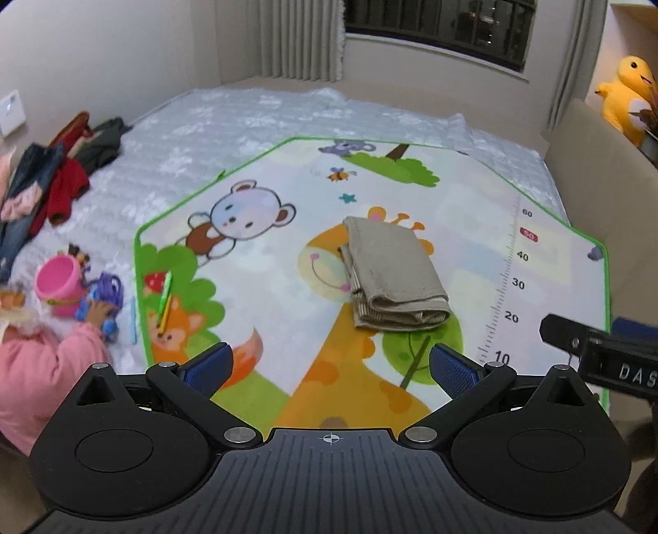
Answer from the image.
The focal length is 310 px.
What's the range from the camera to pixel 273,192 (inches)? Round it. Pixel 273,192 sits about 28 inches away.
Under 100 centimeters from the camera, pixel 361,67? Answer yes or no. No
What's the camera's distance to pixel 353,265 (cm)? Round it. Around 49 centimeters.
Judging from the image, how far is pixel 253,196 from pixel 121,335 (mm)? Roughly 437 millimeters in a straight line.
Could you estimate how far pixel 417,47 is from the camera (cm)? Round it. It's roughly 157 centimeters from the lens.
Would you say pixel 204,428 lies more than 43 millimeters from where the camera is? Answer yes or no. Yes
